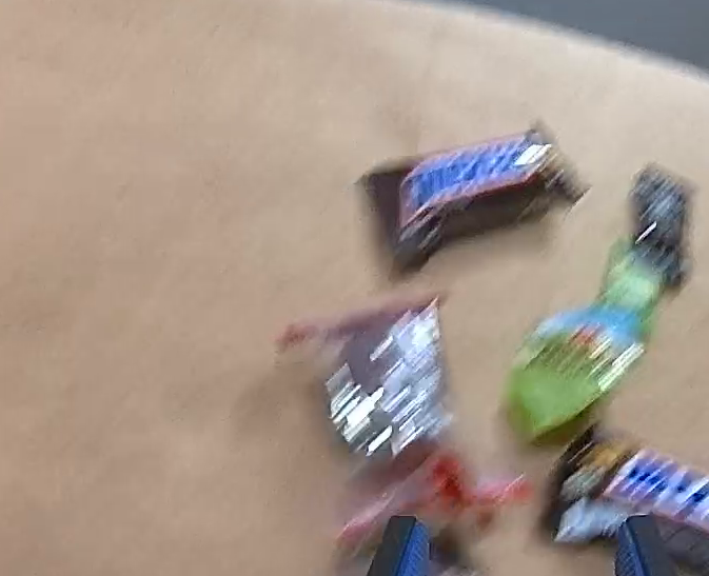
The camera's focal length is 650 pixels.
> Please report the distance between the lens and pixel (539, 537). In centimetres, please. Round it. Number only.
19
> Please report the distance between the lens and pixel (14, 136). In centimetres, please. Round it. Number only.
24
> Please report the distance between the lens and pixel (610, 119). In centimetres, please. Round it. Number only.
28
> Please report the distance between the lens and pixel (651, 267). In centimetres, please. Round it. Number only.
24
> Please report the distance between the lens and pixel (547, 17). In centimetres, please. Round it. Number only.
72
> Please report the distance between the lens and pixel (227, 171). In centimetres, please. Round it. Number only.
24
